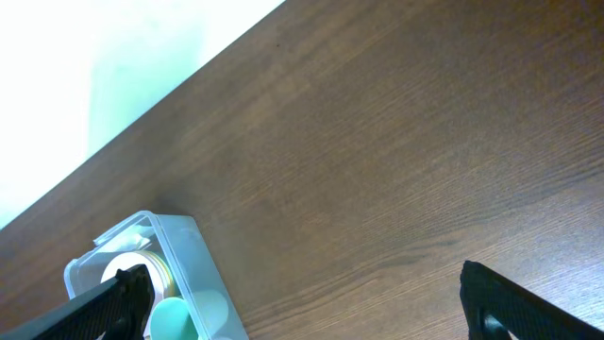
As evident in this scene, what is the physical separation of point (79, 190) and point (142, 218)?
280 mm

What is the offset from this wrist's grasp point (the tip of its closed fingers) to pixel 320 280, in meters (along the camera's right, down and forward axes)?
(0.029, 0.115, 0.318)

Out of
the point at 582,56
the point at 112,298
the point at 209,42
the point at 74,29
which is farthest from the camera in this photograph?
the point at 209,42

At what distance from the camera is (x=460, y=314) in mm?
353

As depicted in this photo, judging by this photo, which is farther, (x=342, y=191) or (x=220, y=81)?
(x=220, y=81)

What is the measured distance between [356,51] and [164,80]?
1.042ft

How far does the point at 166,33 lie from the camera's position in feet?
1.427

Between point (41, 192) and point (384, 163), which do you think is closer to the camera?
point (384, 163)

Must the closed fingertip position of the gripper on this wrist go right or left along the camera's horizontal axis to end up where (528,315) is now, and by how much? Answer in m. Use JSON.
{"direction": "right", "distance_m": 0.047}

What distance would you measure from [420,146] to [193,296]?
0.346 metres

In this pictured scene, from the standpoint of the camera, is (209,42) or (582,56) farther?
(209,42)

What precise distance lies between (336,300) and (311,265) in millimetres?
55

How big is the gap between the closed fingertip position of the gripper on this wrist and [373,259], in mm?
323

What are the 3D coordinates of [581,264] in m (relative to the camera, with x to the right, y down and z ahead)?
(0.297, 0.101, 0.319)

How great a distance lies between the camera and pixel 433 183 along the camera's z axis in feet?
1.237

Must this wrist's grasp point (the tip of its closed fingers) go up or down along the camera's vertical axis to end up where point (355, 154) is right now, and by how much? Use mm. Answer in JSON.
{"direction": "up", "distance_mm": 54}

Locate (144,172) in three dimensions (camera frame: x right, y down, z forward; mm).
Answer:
(-273, 6, 539)

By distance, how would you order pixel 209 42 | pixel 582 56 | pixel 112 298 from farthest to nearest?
pixel 209 42
pixel 582 56
pixel 112 298

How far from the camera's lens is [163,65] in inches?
19.02

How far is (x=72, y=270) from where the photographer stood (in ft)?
1.465

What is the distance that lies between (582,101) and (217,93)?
0.480 meters

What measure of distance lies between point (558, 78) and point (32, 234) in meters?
0.923

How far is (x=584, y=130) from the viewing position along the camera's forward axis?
330 millimetres

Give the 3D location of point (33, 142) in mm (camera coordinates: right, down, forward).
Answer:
(-436, -44, 497)

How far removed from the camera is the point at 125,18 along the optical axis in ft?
1.276

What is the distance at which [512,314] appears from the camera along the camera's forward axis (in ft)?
0.219

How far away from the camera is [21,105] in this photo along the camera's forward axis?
43.0cm
